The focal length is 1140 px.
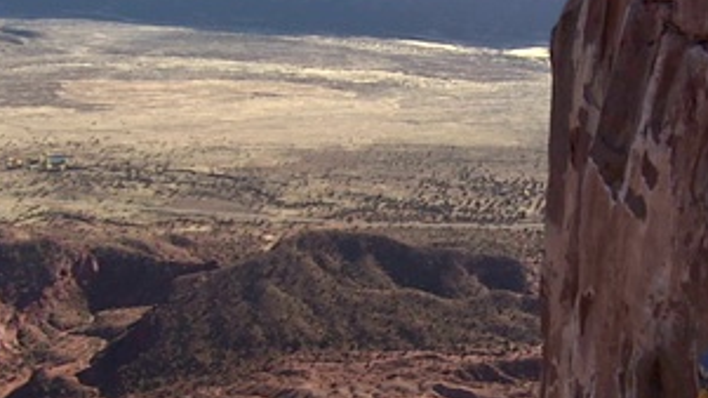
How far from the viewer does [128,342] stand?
3263cm

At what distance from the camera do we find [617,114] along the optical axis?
8728mm

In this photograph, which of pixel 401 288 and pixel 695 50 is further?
pixel 401 288

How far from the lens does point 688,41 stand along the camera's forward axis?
24.6 ft

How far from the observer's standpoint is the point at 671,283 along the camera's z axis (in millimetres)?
7241

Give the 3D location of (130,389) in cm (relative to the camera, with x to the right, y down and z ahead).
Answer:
(-583, 501, 3016)

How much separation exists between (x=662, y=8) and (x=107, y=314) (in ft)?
98.2

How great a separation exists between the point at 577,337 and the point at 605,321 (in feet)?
3.16

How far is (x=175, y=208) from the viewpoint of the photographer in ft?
166

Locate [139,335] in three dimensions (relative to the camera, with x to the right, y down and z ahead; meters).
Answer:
(-6.04, 3.89, 32.71)

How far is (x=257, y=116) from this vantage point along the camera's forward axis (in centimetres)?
7705

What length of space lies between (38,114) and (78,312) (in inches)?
1808

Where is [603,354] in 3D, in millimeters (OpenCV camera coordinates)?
(1953, 1214, 8720)

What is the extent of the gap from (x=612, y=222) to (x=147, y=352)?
2464 cm

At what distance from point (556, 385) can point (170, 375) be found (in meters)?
21.1

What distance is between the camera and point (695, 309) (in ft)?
22.5

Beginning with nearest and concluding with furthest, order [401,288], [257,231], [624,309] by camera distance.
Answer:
1. [624,309]
2. [401,288]
3. [257,231]

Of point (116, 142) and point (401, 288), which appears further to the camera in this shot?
point (116, 142)

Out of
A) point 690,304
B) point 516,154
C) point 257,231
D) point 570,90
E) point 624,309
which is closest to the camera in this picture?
point 690,304

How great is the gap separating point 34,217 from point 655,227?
44.2m

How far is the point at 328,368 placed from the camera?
3018 centimetres

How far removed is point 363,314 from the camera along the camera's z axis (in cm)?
3311

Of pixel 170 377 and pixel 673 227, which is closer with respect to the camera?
pixel 673 227
